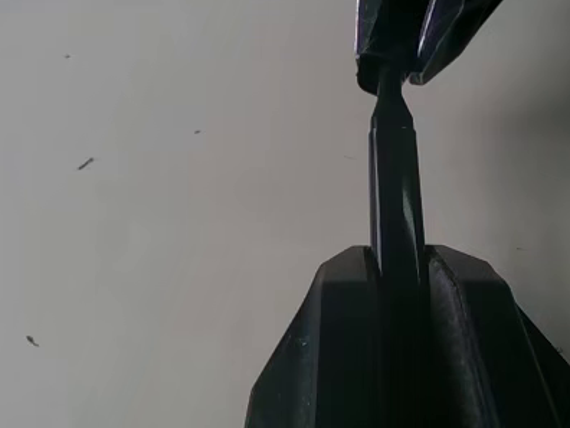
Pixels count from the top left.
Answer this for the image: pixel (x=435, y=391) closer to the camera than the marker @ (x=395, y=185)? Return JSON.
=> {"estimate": true}
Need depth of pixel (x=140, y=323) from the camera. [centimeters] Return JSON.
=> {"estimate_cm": 13}
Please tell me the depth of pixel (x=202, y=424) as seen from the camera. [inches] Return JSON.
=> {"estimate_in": 4}
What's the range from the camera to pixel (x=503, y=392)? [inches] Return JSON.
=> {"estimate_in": 2}
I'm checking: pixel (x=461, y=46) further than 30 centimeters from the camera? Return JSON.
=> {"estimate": false}
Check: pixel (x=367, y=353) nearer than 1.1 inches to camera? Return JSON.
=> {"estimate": false}
